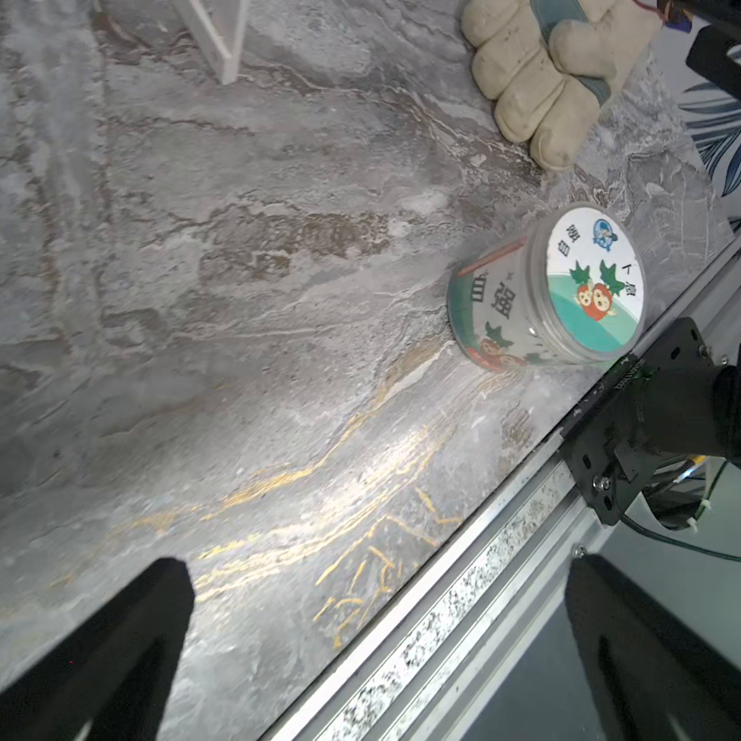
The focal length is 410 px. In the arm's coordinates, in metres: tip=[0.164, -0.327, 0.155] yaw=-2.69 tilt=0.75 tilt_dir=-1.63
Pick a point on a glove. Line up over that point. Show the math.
Glove: at (556, 50)
Going straight down, the gripper lands at: (271, 490)
Offset right in the image ≈ 0.213 m
Offset up in the image ≈ 0.315 m
Image right, in the arm's axes = (cos(yaw), sin(yaw)) = (cos(-2.69), sin(-2.69)) = (-0.900, -0.436)
Image up, in the arm's axes = (-sin(yaw), cos(yaw)) = (0.436, -0.900)
Move = offset right × image right + offset up × image up = 0.213 × (-0.900, -0.436) + 0.315 × (0.436, -0.900) = (-0.054, -0.376) m
Target = tip + move = (0.164, -0.327) + (-0.054, -0.376) = (0.110, -0.703) m
Distance to move = √((-0.054)² + (-0.376)²) = 0.380 m
Lined up already (within 0.02 m)? 0.380 ≥ 0.02, so no
